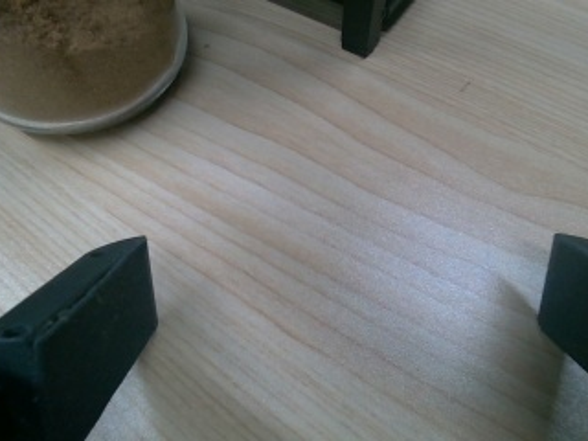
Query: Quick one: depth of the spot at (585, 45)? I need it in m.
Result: 0.11 m
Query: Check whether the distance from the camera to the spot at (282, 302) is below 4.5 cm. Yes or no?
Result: No
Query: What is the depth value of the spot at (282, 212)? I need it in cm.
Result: 9 cm
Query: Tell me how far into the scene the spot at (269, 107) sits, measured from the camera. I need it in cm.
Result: 10 cm
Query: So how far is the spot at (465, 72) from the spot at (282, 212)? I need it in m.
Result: 0.06 m
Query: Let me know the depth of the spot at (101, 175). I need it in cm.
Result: 10 cm
